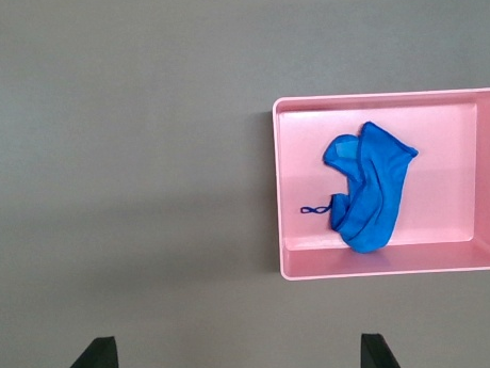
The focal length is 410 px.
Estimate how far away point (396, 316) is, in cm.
66.3
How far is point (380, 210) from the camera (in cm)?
60.8
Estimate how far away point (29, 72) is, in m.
0.607
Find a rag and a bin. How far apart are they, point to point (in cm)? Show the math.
Rag: pixel (370, 186), depth ≈ 60.5 cm
Bin: pixel (291, 180), depth ≈ 63.1 cm
Offset in the image plane ≈ 11.5 cm
Depth offset = 63.1 − 60.5 = 2.6 cm
Distance = √(offset in the image plane² + depth offset²) = √(11.5² + 2.6²) = 11.8 cm
